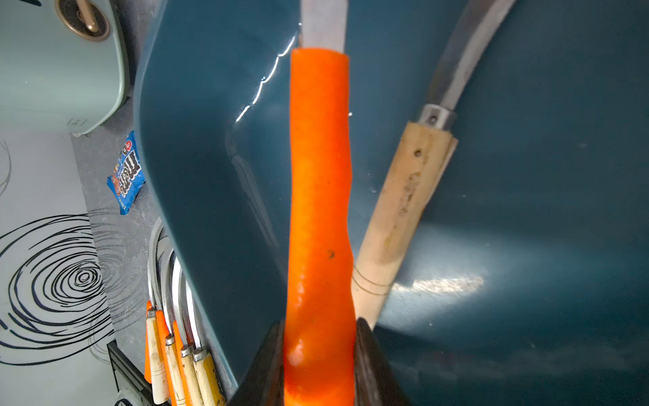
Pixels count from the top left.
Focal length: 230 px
Q1. Could you estimate how far the teal tray at x=211, y=175 is from the camera in cm?
A1. 17.1 cm

Q2. The wooden-handled sickle at x=404, y=197: more than 20 cm from the lens or not? Reply YES or NO.
A2. NO

Q3. What's the camera's distance to point x=494, y=217 in cm?
A3. 10.8 cm

Q4. How far is the teal tray at x=211, y=175 located from the wooden-handled sickle at x=404, y=197 in cm?
A4. 13.8 cm

Q5. the depth at point x=293, y=256 in cm?
A5. 7.3 cm

Q6. Work out how much farther point x=66, y=373 lies from the camera than point x=578, y=157 does. (in cm)
A6. 45.5 cm

Q7. How far do you reckon point x=218, y=307 is from point x=494, y=217 in cm?
A7. 16.0 cm

